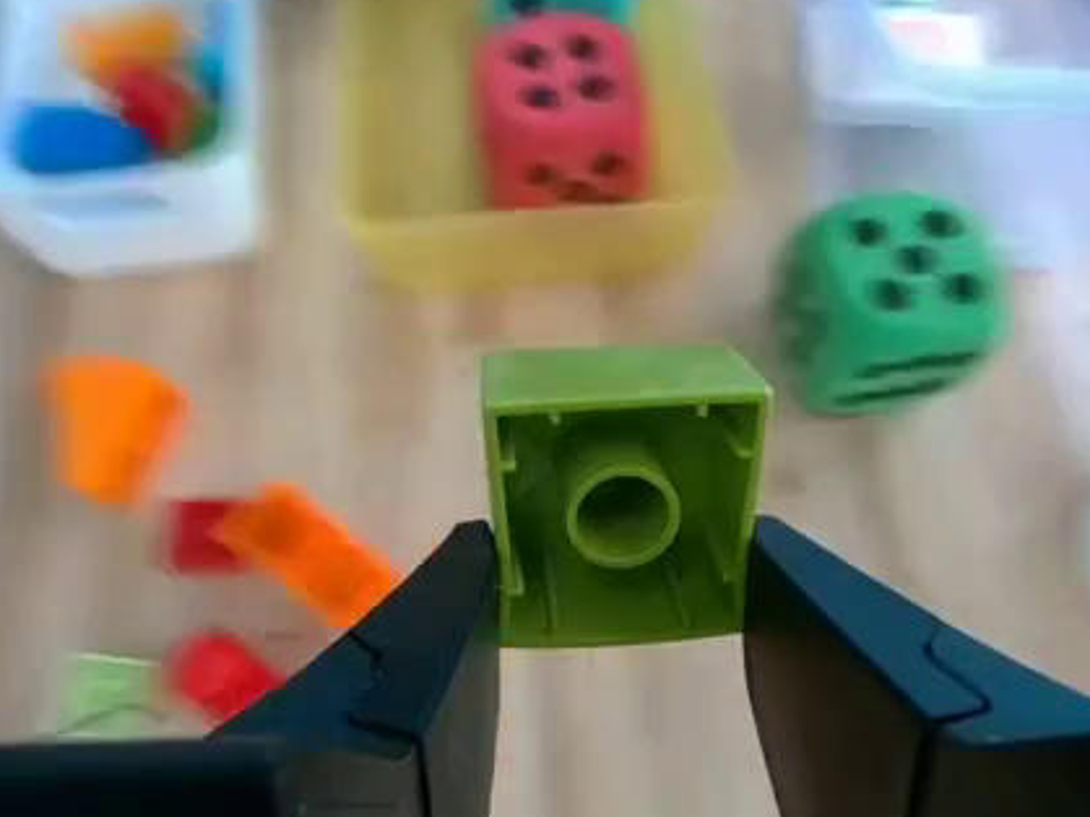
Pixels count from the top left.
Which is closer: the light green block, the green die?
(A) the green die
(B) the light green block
(B) the light green block

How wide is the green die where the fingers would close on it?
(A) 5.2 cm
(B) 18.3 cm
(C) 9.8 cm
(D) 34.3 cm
(C) 9.8 cm

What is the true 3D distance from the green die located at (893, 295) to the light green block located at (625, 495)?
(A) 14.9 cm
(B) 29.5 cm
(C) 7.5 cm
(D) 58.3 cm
(B) 29.5 cm

